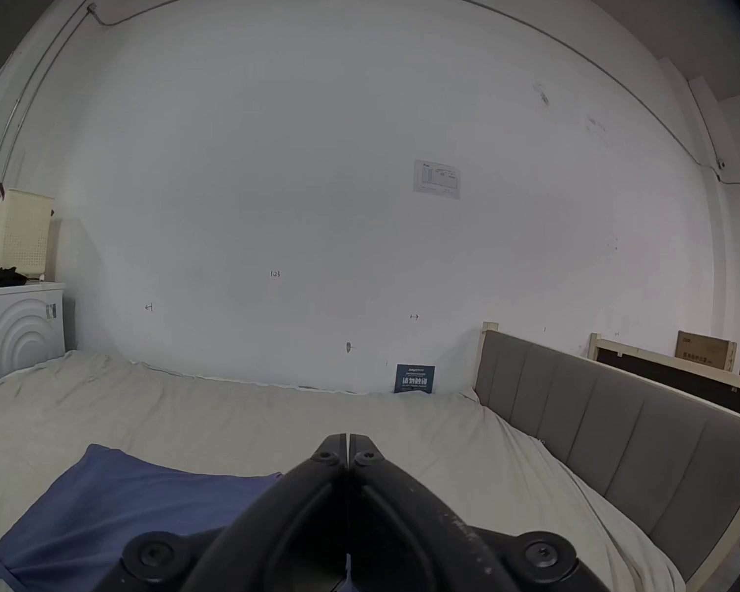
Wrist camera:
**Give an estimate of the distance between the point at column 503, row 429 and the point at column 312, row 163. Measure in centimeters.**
127.1cm or so.

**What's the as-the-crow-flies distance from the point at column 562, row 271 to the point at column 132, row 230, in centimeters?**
I get 224.8cm.

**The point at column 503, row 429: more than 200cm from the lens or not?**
No

